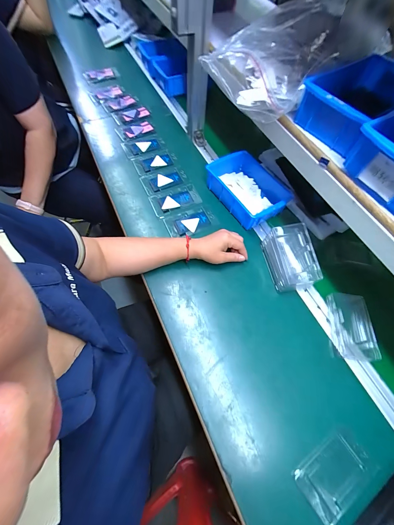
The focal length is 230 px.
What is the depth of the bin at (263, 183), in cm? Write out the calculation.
Opposite edges: (220, 157), (273, 216)
Physical span ≈ 21.1 cm
Span in pixels = sqrt((273 - 220)^2 + (216 - 157)^2) = 79 px
Depth = focal length * physical span / span in pixels = 230 * 21.1 / 79 = 61.4 cm
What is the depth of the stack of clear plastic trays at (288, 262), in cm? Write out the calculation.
Opposite edges: (279, 226), (301, 289)
Physical span ≈ 14.9 cm
Span in pixels = sqrt((301 - 279)^2 + (289 - 226)^2) = 67 px
Depth = focal length * physical span / span in pixels = 230 * 14.9 / 67 = 51.1 cm
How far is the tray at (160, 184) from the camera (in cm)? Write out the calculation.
Opposite edges: (143, 188), (183, 173)
Physical span ≈ 12.1 cm
Span in pixels = sqrt((183 - 143)^2 + (188 - 173)^2) = 43 px
Depth = focal length * physical span / span in pixels = 230 * 12.1 / 43 = 64.7 cm
